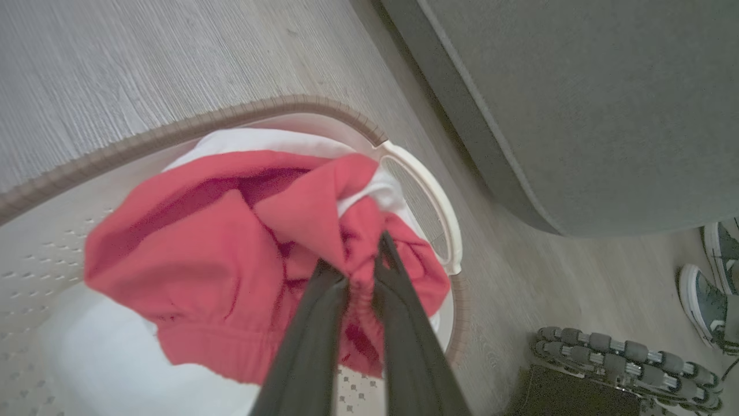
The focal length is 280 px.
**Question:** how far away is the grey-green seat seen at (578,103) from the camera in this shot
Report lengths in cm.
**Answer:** 24.3 cm.

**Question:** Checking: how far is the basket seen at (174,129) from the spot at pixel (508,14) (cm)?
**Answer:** 28.4 cm.

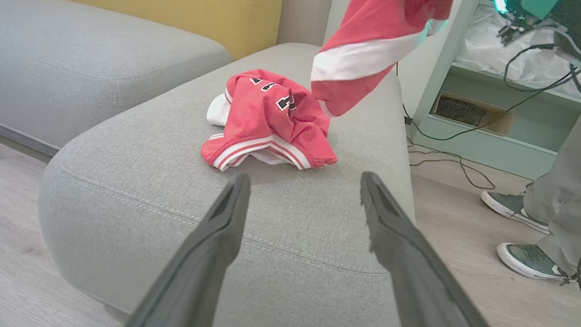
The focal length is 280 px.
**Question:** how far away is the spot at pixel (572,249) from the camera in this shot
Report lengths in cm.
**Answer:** 69.0 cm.

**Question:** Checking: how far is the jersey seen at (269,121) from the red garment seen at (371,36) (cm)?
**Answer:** 16.6 cm.

